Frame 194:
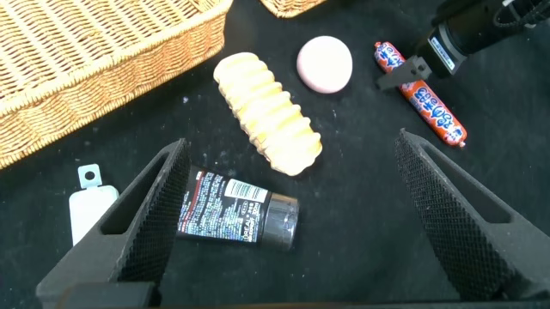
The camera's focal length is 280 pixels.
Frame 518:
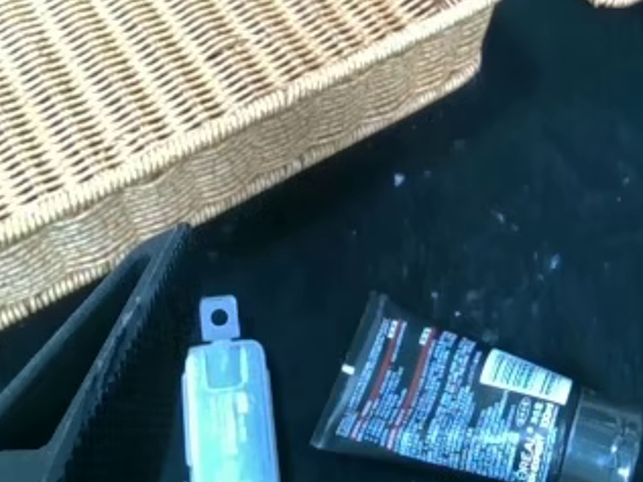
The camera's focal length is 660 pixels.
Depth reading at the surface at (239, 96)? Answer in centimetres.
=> I'd say 35.4 cm.
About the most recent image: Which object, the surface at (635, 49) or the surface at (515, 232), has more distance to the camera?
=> Looks like the surface at (635, 49).
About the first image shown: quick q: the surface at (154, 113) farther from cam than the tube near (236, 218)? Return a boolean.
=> True
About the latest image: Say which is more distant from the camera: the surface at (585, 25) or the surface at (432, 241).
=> That would be the surface at (585, 25).
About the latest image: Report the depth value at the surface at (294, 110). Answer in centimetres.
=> Roughly 29.7 cm from the viewpoint.
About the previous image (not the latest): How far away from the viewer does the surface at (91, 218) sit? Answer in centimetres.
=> Approximately 22.8 cm.
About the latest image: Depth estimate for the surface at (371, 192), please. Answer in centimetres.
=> I'd say 34.0 cm.
